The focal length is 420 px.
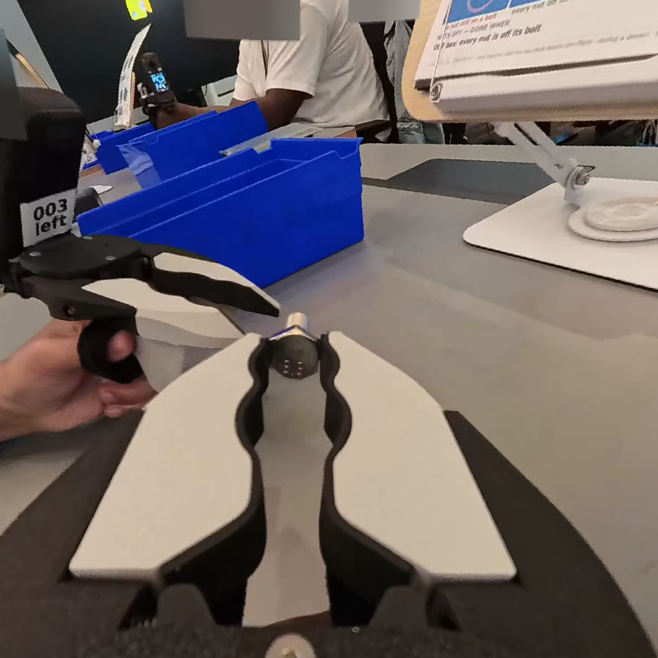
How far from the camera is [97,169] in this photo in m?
1.794

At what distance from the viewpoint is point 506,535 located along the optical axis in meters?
0.067

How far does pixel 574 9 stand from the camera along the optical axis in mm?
282

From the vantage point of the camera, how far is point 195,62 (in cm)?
363.4

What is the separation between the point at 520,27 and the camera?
0.311 meters

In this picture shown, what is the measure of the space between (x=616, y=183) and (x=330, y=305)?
0.305m

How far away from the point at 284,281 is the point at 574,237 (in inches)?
10.45

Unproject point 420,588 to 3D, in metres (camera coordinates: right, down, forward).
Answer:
(0.013, 0.038, 0.060)

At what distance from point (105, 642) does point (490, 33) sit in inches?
15.71

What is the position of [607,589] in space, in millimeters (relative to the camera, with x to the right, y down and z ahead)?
(40, 38, 61)

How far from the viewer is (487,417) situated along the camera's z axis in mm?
239

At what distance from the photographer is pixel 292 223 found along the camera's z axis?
436 mm

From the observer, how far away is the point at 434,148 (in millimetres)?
764

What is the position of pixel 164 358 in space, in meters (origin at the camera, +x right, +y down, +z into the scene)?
(-0.092, 0.017, 0.227)

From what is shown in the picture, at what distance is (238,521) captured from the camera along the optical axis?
0.066 meters

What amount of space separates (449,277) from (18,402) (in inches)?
13.64
